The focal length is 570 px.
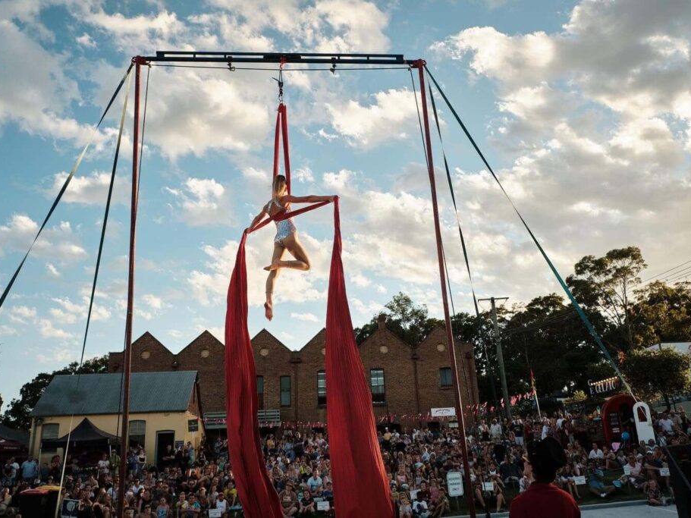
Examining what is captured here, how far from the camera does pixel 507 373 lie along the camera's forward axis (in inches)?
1652

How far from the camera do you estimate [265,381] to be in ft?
97.7

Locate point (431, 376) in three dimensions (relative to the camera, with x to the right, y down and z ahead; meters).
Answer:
(4.55, 6.21, 30.09)

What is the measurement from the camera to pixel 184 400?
23.7 m

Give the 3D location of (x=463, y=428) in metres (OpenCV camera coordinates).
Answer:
(1.35, 1.95, 6.55)

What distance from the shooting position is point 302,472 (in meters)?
14.6

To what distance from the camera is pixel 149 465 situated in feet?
65.2

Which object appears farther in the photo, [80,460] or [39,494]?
[80,460]

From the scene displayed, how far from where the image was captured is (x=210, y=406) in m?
29.2

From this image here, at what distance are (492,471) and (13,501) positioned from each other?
1134 centimetres

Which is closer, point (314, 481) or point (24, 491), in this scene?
point (24, 491)

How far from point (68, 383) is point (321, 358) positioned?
1228 cm

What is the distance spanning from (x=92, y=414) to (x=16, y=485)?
7718 mm

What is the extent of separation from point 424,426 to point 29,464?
18.4m

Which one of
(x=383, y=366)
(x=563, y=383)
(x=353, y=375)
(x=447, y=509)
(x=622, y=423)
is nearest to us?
(x=353, y=375)

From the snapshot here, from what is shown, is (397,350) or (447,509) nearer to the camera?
(447,509)

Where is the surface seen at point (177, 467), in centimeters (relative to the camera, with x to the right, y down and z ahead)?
(-471, 583, 1572)

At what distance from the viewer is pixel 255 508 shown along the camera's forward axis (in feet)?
18.9

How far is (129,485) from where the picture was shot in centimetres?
1336

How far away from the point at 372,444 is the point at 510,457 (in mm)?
10491

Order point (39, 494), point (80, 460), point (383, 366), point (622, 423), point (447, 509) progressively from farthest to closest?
1. point (383, 366)
2. point (80, 460)
3. point (622, 423)
4. point (447, 509)
5. point (39, 494)

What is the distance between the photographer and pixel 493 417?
26386mm

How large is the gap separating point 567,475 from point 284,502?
634cm
